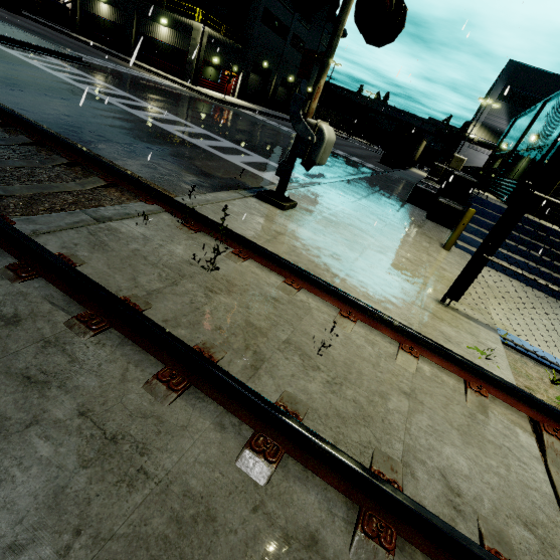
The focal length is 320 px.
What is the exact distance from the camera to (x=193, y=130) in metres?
12.4

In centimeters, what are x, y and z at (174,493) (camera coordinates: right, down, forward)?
(-55, 111, 167)

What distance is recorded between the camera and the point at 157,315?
9.02 ft

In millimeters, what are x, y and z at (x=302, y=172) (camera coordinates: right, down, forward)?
(884, -4272, 12834)

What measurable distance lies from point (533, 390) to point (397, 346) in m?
2.16

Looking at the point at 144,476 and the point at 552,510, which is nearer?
the point at 144,476

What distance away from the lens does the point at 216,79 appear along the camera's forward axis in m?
34.4

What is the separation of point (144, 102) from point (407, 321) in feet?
48.4

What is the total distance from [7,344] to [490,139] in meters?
53.1

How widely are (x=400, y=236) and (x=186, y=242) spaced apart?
6.05 meters

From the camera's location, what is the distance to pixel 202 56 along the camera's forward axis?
3081 centimetres

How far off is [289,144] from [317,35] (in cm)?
1457

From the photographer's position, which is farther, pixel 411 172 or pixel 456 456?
pixel 411 172

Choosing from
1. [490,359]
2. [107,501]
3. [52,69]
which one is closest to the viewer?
[107,501]

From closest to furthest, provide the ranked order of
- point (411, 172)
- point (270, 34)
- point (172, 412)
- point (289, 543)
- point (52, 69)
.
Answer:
point (289, 543), point (172, 412), point (52, 69), point (411, 172), point (270, 34)

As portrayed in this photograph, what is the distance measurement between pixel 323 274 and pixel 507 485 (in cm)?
294

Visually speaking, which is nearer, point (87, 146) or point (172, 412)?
point (172, 412)

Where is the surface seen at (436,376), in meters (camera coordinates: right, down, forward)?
(1.68, 1.04, 3.44)

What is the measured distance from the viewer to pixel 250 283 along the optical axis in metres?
3.74

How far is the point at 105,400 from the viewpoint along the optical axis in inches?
77.2

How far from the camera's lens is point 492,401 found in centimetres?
340

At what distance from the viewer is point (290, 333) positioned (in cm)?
318

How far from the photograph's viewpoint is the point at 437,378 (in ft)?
11.2
